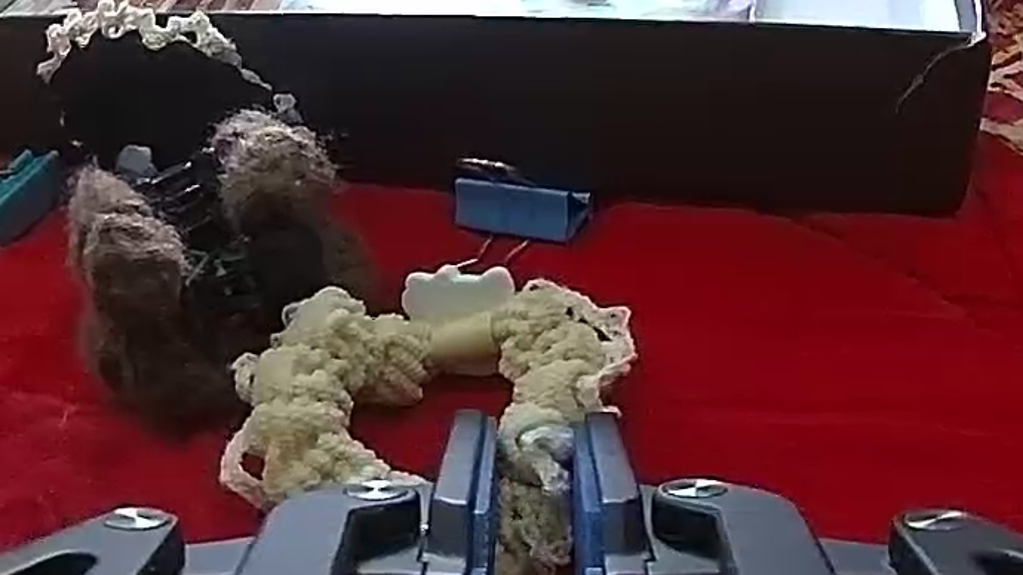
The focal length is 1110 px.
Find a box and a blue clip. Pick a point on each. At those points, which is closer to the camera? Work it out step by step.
Box: pixel (795, 45), depth ≈ 20.1 cm
Blue clip: pixel (498, 199), depth ≈ 22.4 cm
Comparison: 20.1 < 22.4
Closer to the camera: box
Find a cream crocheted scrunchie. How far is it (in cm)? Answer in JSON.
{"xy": [547, 340], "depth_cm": 16.3}
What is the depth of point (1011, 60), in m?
0.261
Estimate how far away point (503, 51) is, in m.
0.215
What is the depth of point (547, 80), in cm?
21.7
